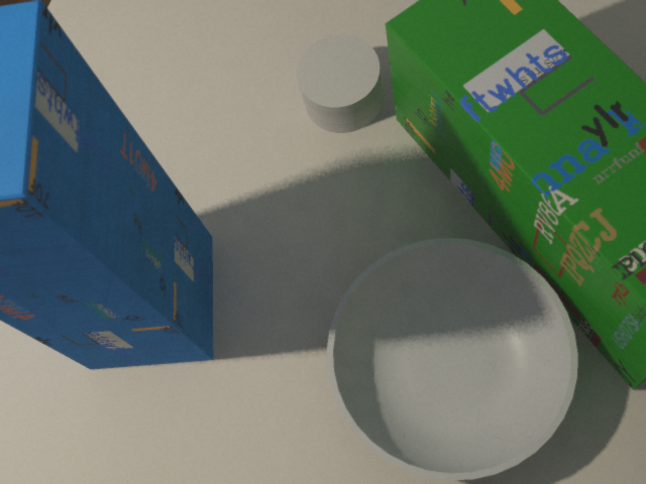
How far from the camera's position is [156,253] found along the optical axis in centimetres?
36.4

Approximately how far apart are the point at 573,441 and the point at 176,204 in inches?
8.55

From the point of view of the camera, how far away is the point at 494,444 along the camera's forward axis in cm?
39.8

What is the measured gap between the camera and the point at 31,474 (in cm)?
43.5

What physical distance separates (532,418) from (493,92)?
0.150 metres

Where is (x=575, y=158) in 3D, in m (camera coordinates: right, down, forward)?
(0.103, -0.034, 0.355)

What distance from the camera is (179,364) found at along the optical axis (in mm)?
445

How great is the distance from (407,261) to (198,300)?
105mm

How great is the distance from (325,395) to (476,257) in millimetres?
102

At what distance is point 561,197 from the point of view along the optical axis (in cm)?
35.0

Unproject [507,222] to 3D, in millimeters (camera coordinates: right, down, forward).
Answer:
(89, -10, 417)

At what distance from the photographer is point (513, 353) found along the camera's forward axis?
419 mm

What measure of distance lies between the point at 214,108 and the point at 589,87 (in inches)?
8.64

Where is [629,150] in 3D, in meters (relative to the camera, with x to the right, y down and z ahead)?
(0.124, -0.037, 0.353)

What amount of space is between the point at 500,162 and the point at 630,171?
2.09 inches

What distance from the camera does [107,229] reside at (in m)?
0.308

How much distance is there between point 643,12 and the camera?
480 millimetres

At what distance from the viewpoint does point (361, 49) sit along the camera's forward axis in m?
0.462
